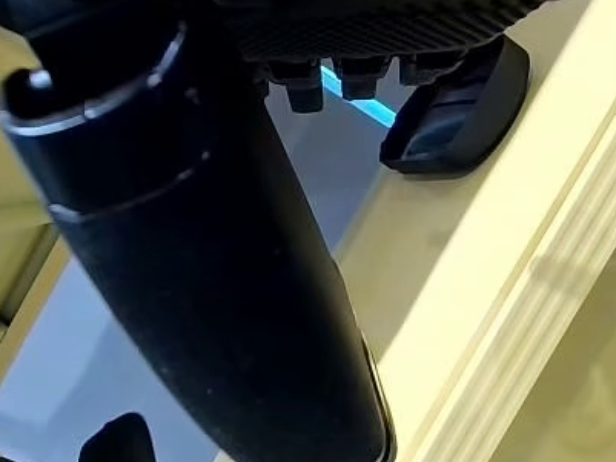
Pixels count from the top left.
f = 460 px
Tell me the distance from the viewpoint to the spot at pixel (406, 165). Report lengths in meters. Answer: That's 0.506 m.
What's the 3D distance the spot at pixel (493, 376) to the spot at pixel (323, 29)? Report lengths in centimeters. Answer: I'd say 26.3 cm.
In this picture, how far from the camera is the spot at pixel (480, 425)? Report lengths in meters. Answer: That's 0.274 m.
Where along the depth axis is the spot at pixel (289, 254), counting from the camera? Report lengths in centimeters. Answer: The camera is 6.2 cm from the spot at pixel (289, 254).
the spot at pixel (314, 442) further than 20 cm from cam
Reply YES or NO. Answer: NO
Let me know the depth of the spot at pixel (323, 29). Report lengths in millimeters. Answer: Estimated at 63 mm.
